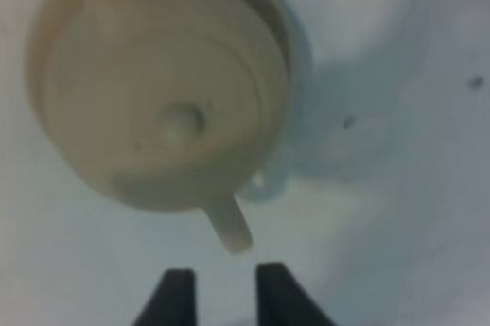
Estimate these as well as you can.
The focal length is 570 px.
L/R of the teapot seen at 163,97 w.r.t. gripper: left
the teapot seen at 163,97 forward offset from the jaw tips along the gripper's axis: 0.076 m
